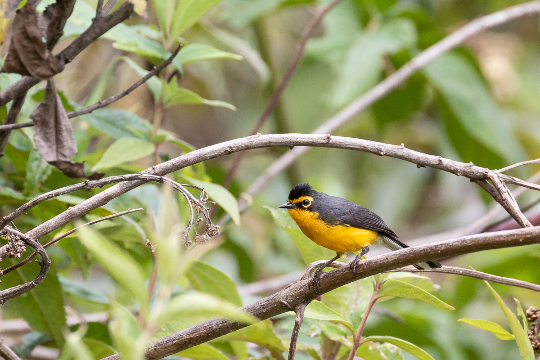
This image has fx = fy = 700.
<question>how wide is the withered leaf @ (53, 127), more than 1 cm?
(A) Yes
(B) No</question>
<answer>A</answer>
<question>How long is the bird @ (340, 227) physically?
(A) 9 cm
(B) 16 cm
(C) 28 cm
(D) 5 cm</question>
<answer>B</answer>
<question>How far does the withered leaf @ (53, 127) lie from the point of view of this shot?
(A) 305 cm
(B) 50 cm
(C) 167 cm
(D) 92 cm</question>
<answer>B</answer>
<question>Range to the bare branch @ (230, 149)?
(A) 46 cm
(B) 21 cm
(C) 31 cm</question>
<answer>A</answer>
